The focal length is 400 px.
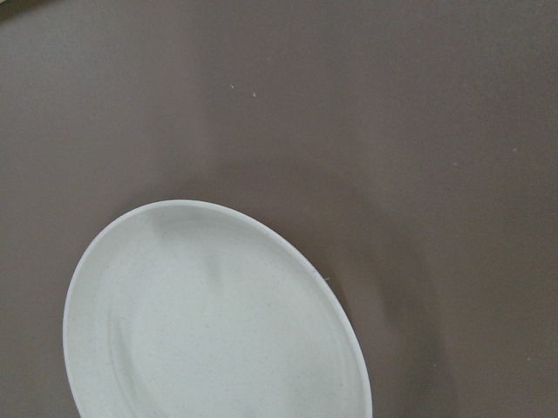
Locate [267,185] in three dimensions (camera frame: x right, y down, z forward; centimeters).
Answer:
(-0.7, -1.3, 22.3)

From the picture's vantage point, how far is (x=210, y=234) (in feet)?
0.758

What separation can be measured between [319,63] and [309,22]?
0.021m

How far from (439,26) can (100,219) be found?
231mm

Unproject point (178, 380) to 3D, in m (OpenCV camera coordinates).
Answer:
(-0.066, 0.111, 0.260)

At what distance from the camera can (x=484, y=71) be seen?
17.8 centimetres

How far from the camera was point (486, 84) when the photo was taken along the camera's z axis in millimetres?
178

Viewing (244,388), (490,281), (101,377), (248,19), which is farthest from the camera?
(101,377)

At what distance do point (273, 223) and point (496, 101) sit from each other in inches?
4.85

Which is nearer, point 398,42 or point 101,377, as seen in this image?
point 398,42

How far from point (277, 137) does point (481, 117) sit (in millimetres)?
99

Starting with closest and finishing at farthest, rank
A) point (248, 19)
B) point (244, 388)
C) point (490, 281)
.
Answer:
1. point (490, 281)
2. point (248, 19)
3. point (244, 388)

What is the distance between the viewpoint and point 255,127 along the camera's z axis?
221 millimetres

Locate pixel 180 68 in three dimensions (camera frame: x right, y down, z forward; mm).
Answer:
(-57, -81, 233)

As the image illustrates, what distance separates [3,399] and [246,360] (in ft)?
0.816

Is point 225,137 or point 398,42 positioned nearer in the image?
point 398,42

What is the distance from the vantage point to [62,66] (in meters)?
0.267

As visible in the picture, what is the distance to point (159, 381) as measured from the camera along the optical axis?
266mm

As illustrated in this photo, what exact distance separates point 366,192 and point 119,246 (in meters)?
0.150

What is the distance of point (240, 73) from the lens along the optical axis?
0.220 meters

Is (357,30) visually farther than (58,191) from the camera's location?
No

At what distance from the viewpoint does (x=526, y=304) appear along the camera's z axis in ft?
0.602

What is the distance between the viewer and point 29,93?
11.07 inches
